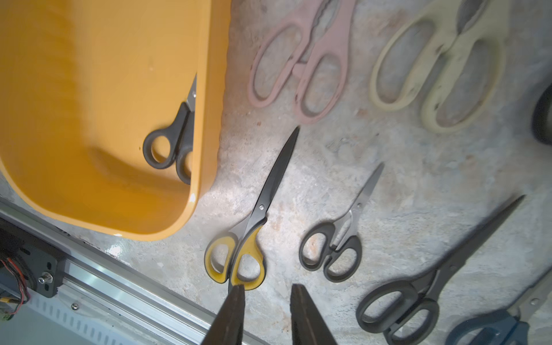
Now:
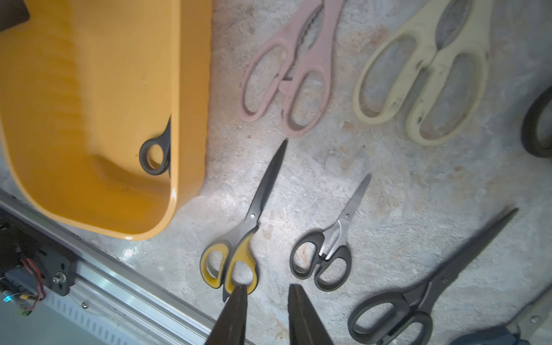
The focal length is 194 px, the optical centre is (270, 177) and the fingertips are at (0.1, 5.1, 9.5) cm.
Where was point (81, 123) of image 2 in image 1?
[78, 111]
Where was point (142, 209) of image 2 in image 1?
[147, 206]
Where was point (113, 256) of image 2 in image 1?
[107, 253]
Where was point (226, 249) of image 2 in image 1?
[232, 243]
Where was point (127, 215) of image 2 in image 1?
[131, 213]
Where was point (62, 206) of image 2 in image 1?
[56, 202]
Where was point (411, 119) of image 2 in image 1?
[427, 106]
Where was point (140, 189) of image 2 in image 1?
[143, 184]
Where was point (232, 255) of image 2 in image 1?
[239, 248]
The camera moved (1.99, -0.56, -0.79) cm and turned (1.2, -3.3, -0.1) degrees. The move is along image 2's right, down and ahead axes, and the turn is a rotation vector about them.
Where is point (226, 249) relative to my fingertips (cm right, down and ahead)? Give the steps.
Match in image 1: (232, 243)
Lens distortion: small
With the camera's turn undone = (232, 243) rotated by (-1.2, 3.3, 0.1) degrees = (243, 247)
Shift in x = 243 − 226 = 17 px
Pixels from centre = 243 − 270 = -27 px
Depth = (focal length × move right − pixels from centre × move ahead) ÷ shift = (194 × 1.99 − (-27) × (-0.79)) ÷ 17 = (386.06 − 21.33) ÷ 17 = 364.73 ÷ 17 = 21.5 cm
Right of the camera ≈ -4.9 cm
Down from the camera ≈ 7.5 cm
From the fingertips = (right, down, depth) − fingertips = (-4.9, 7.5, 21.5) − (0.1, 5.1, 9.5) = (-5.0, 2.4, 12.0) cm
Between the fingers? no
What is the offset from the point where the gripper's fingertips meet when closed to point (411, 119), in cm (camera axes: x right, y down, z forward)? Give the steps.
Match in image 1: (427, 106)
Lens distortion: small
With the camera's turn undone = (427, 106) rotated by (-1.2, 3.3, 0.1) degrees = (445, 107)
Shift in x = 445 − 411 = 34 px
Pixels from centre = 445 − 270 = 175 px
Depth = (focal length × move right − pixels from centre × move ahead) ÷ shift = (194 × 1.99 − 175 × (-0.79)) ÷ 34 = (386.06 − (-138.25)) ÷ 34 = 524.31 ÷ 34 = 15.4 cm
Right of the camera ≈ 11.3 cm
Down from the camera ≈ -4.3 cm
From the fingertips = (right, down, depth) − fingertips = (11.3, -4.3, 15.4) − (0.1, 5.1, 9.5) = (11.2, -9.4, 5.9) cm
Between the fingers? no
